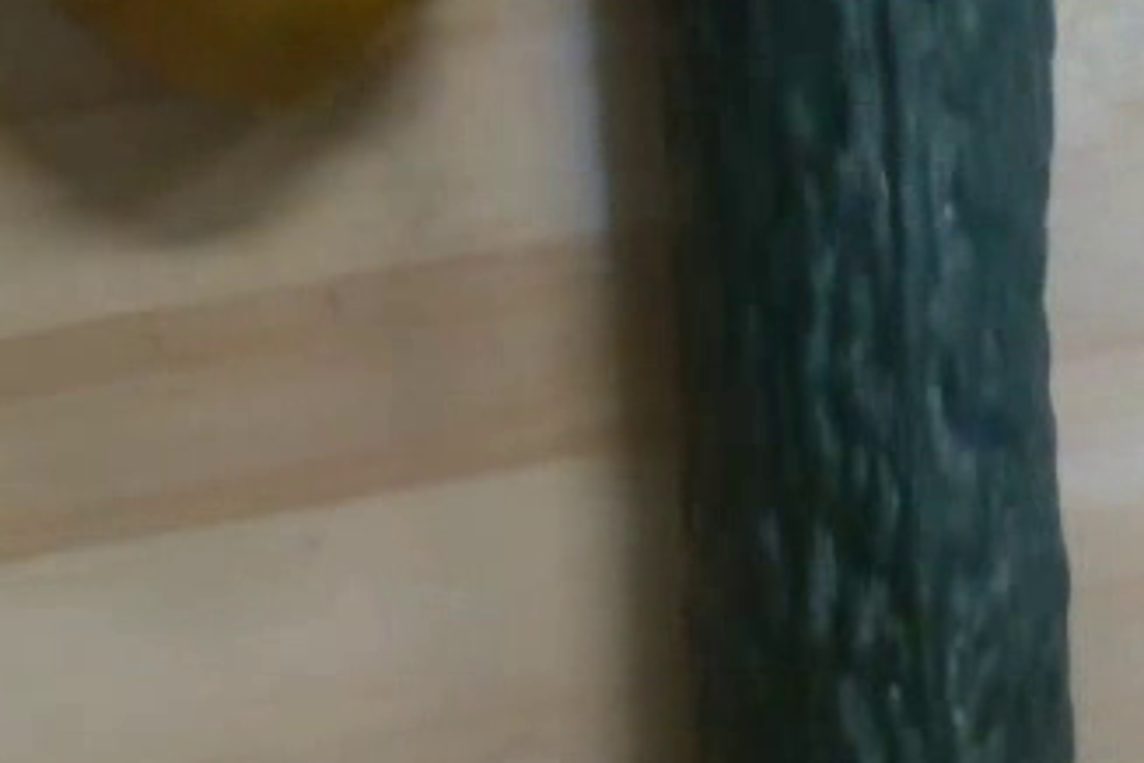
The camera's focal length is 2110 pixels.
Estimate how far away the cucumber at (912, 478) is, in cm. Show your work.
Actual size ≈ 3.1 cm
Edges: (686, 484), (1053, 475)
Size in pixels = √((1053 - 686)² + (484 - 475)²) = 367 px
Depth = focal length · actual size / size in pixels = 2110 · 3.1 / 367 = 17.8 cm
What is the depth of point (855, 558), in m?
0.171
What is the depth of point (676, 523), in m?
0.215
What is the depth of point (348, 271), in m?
0.220
